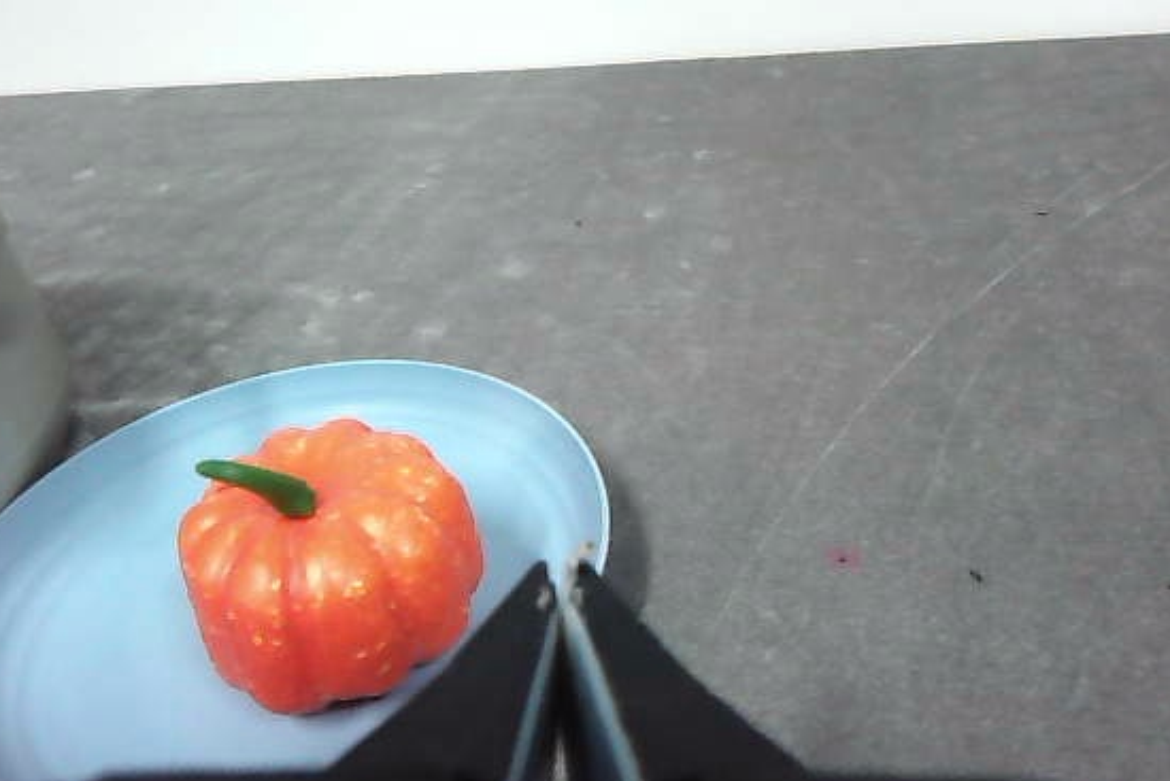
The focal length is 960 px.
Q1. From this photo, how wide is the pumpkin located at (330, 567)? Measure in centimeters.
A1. The pumpkin located at (330, 567): about 7.4 cm.

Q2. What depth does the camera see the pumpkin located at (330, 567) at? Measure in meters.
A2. Somewhere near 0.234 m.

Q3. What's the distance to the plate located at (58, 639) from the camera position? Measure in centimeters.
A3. That's 29.3 cm.

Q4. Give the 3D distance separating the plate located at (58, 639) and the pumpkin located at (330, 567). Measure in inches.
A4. The distance is about 4.6 in.

